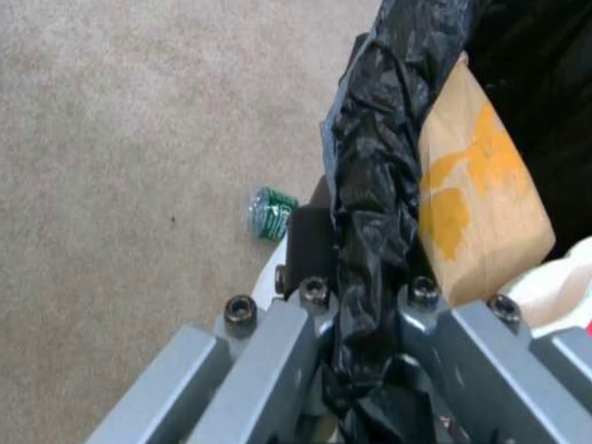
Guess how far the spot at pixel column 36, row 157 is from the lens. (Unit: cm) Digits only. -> 50.4
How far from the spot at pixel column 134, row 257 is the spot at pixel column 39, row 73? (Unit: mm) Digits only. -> 272
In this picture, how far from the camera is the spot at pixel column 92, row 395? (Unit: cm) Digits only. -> 42.1
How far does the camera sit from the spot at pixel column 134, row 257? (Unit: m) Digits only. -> 0.502
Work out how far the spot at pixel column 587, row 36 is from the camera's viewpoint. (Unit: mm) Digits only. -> 176
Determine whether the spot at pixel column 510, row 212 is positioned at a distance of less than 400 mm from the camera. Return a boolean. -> True
